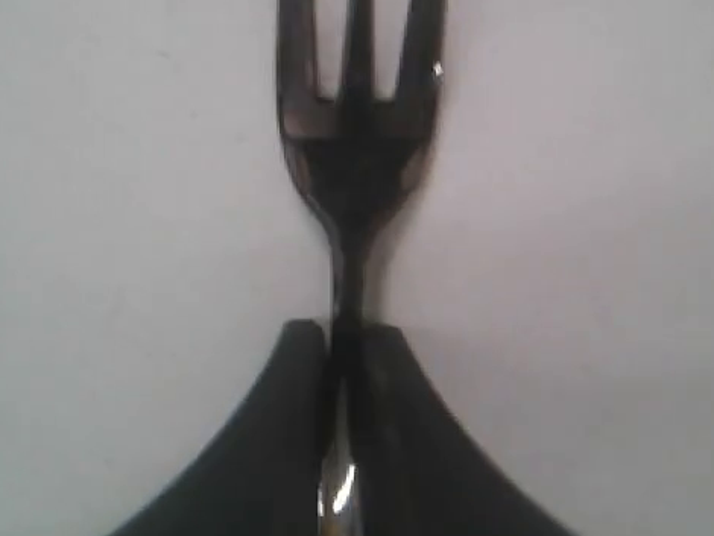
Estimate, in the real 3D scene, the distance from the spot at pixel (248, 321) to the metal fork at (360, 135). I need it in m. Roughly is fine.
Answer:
0.04 metres
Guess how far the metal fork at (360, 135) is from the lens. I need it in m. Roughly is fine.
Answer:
0.12 metres
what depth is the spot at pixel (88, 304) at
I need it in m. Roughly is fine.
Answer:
0.13 metres
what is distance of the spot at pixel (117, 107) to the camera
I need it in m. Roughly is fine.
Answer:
0.12 metres
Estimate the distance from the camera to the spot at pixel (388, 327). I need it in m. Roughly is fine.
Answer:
0.13 metres
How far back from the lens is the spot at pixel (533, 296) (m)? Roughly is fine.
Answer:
0.13 metres
